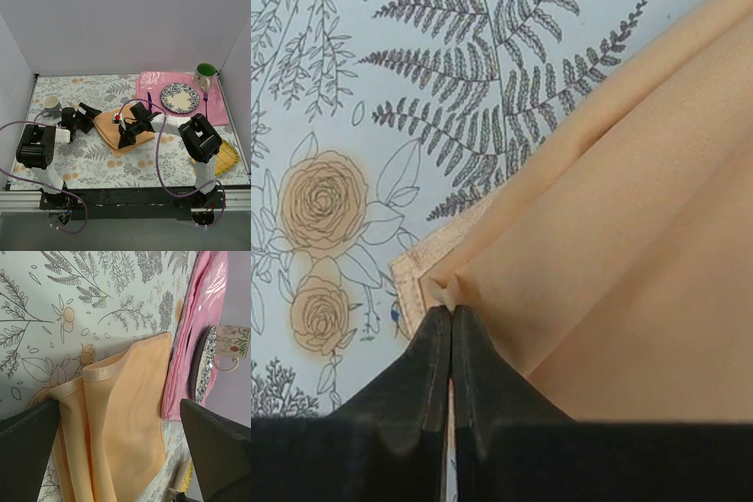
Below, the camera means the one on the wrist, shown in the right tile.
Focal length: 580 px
**I want to know how far the napkin seen at (719, 210) is from the camera. Report lengths in centimeters. Tell me briefly.**
The napkin seen at (719, 210) sits about 15.8 cm away.

**Which is the closer of the two, the spot at pixel (615, 288) or the spot at pixel (457, 130)? Tell me briefly.**
The spot at pixel (615, 288), by the look of it.

**Give an estimate of the distance between the spot at pixel (417, 75) and the napkin seen at (719, 210). Report lengths in centimeters. Tell me briefly.**
About 11.0 cm, straight-line.

